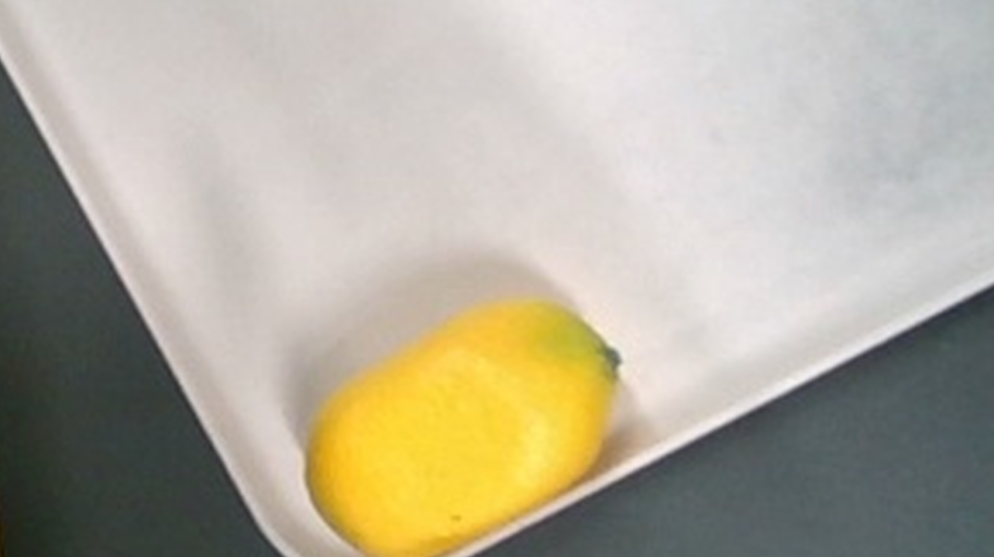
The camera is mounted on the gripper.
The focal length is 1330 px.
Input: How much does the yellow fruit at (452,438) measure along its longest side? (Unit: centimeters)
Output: 7.9 centimeters.
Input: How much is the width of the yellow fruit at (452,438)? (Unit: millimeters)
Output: 48 millimeters.
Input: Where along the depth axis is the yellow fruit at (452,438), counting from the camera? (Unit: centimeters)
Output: 30.9 centimeters.
